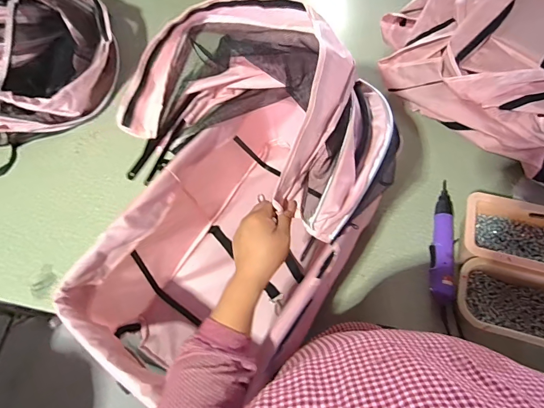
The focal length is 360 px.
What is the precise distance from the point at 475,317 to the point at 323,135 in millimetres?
449

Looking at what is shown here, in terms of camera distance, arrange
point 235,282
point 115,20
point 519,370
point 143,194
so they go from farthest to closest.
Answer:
1. point 115,20
2. point 143,194
3. point 235,282
4. point 519,370

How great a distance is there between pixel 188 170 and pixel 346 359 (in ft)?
1.56

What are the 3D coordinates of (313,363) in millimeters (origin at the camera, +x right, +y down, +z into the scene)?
(39, 144, 320)

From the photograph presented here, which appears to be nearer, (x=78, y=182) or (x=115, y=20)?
(x=78, y=182)

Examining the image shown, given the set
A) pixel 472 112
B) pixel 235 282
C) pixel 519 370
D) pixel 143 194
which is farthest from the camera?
pixel 472 112

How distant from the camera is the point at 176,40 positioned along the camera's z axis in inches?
24.90

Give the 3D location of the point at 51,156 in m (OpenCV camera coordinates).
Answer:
(-0.583, -0.126, 1.008)

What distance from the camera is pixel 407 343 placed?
33.0 cm

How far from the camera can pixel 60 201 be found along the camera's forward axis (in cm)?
93.6

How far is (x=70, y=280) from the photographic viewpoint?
584mm

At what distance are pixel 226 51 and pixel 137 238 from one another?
0.37m

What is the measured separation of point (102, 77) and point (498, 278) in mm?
1094

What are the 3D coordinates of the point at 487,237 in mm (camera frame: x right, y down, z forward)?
(441, 69, 694)

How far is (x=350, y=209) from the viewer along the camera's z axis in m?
0.50

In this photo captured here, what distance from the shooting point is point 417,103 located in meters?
0.88

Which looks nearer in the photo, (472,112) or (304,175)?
(304,175)

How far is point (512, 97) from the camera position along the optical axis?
752mm

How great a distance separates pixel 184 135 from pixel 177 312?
36.0cm

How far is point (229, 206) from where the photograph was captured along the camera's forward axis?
2.732ft

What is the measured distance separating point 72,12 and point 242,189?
693 mm

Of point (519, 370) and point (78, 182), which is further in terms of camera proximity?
point (78, 182)

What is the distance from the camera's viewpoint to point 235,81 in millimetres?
653
